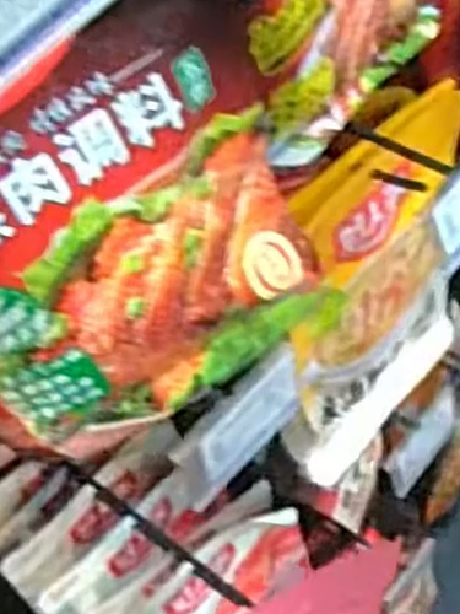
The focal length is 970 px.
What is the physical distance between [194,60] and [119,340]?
0.383ft

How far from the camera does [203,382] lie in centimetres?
44.4

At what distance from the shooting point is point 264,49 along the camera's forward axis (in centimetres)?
43.4

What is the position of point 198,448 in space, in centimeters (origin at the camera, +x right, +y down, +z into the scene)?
(-1.4, 6.2, 42.5)

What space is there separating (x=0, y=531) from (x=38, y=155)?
47.1 centimetres

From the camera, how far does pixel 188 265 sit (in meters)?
0.396

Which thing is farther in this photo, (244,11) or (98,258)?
(244,11)

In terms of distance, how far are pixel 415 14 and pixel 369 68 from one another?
0.049 meters

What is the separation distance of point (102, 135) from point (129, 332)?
8.6 cm

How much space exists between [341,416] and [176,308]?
30.7 cm

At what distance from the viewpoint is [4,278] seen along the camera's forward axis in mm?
357

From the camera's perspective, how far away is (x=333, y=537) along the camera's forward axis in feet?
3.267

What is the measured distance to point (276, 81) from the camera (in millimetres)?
448

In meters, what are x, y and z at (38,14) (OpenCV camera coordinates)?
(-0.045, -0.069, 0.232)

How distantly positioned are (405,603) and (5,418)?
2.592 ft

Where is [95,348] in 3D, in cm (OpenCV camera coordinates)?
(-5.4, 1.7, 39.3)

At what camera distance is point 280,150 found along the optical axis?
0.500 m

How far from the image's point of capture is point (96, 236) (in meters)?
0.367

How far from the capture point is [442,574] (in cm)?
118.0
